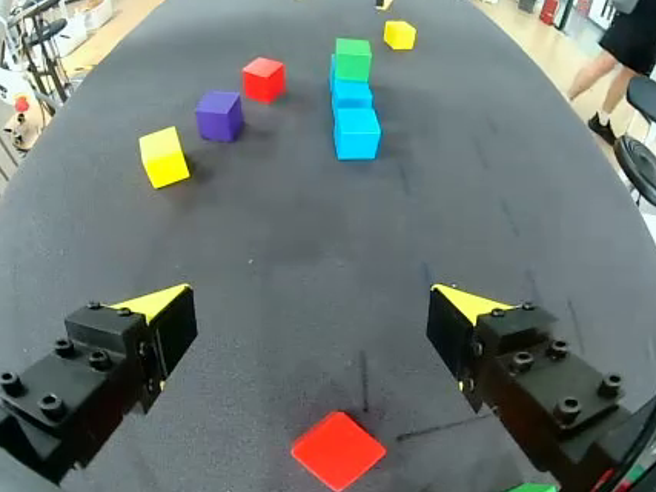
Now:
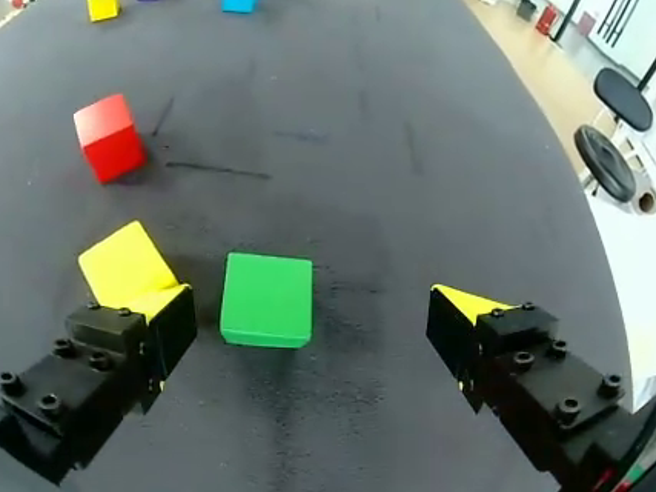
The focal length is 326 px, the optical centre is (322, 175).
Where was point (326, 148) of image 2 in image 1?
hidden
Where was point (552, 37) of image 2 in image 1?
[557, 26]
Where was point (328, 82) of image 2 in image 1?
[500, 269]
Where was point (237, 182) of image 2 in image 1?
[468, 429]
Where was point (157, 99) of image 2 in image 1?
[341, 352]
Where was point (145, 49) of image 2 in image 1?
[273, 257]
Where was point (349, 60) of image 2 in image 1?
[503, 223]
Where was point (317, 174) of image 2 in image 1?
hidden
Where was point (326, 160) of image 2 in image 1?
hidden
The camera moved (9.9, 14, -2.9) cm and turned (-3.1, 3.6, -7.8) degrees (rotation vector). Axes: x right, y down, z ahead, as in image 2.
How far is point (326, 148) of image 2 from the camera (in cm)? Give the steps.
Match in image 1: hidden, so can't triangulate
Estimated depth ~ 19.3 cm
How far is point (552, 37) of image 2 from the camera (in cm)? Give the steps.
Match in image 1: (557, 26)
Lens distortion: too large to triangulate
Estimated depth ~ 347.3 cm
